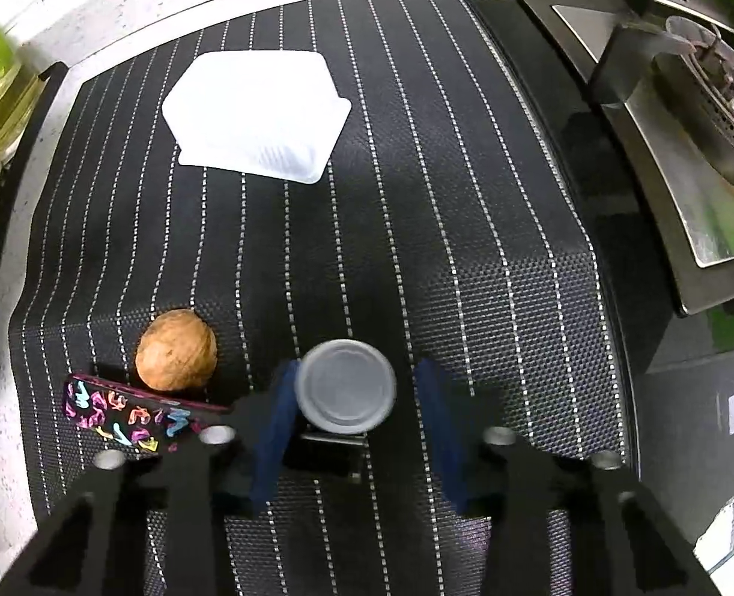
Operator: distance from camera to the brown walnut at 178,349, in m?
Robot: Roughly 0.120 m from the viewpoint.
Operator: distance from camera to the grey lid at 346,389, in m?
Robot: Roughly 0.117 m from the viewpoint.
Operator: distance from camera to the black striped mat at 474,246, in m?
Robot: Roughly 0.139 m from the viewpoint.
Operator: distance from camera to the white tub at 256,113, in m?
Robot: Roughly 0.120 m from the viewpoint.
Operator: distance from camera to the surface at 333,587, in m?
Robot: Roughly 0.111 m from the viewpoint.
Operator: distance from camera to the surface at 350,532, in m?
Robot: Roughly 0.117 m from the viewpoint.
